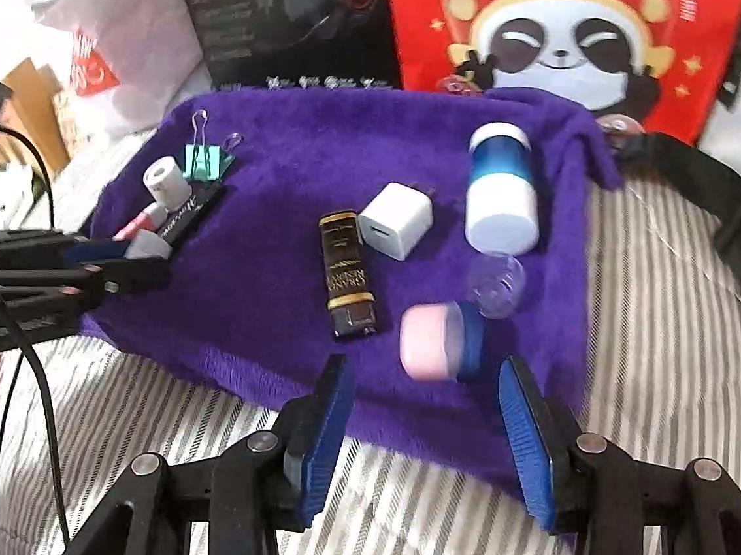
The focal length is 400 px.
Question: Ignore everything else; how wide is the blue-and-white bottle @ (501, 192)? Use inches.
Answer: 1.4in

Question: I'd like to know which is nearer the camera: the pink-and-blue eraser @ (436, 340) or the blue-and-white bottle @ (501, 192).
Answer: the pink-and-blue eraser

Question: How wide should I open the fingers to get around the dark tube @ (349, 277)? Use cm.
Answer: 2.1cm

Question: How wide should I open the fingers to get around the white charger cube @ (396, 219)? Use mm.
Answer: 32mm

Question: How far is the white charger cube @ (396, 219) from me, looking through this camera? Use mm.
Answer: 198mm

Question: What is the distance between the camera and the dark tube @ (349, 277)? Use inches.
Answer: 7.8in

